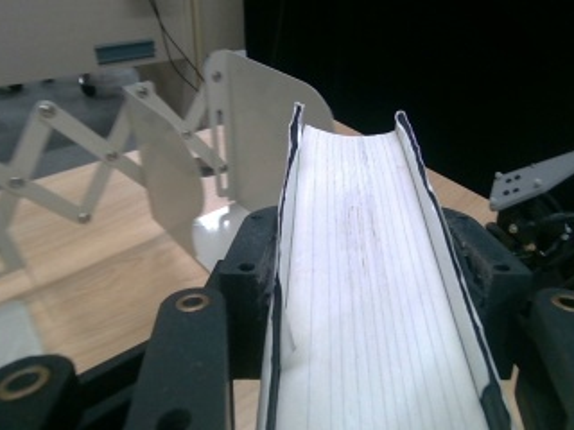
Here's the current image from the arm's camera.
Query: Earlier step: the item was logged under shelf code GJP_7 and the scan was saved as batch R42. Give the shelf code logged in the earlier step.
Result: GJP_7
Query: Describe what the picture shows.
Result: A black gripper holds a book with its page edges facing the camera, above a wooden table with an expanding metal bookend rack on it.
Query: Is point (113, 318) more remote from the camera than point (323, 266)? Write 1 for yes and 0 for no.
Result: 1
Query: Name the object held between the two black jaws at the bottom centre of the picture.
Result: It is a book, seen from the edge of its pages.
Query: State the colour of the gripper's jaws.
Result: Black
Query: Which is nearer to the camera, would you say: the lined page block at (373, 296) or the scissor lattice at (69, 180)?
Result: The lined page block
